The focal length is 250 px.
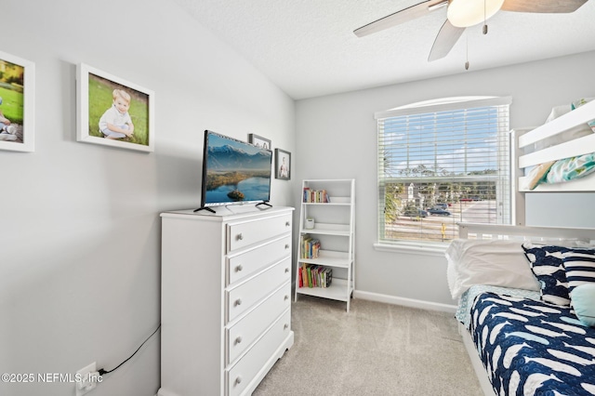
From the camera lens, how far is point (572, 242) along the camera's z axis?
6.16 ft

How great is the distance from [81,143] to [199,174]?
76 cm

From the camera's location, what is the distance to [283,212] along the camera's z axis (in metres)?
1.95

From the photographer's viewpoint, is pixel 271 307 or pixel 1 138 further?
pixel 271 307

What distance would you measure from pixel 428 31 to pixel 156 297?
106 inches

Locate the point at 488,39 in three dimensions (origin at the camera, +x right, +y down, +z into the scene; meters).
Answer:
(1.55, -1.29, 2.04)

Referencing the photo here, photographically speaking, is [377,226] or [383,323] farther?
[377,226]

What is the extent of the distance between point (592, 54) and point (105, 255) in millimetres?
4045

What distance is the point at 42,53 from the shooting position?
3.53 feet

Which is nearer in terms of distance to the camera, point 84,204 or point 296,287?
point 84,204

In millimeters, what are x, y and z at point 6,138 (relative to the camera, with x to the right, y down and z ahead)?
(-1123, -232, 973)

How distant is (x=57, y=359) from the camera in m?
1.13

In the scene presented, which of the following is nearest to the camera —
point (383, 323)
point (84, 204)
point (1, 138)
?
point (1, 138)

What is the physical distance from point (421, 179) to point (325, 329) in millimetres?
1915

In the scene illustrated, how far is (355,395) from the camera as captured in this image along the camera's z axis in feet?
5.24

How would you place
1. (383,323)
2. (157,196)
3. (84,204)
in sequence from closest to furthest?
(84,204), (157,196), (383,323)

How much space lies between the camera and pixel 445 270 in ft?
8.91

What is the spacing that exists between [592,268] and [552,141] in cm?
85

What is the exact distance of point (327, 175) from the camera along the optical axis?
3258mm

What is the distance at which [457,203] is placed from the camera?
2.73 meters

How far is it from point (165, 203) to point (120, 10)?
1085 mm

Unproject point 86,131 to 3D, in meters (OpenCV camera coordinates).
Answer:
(-1.00, -0.32, 1.20)

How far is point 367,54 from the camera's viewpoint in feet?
7.45
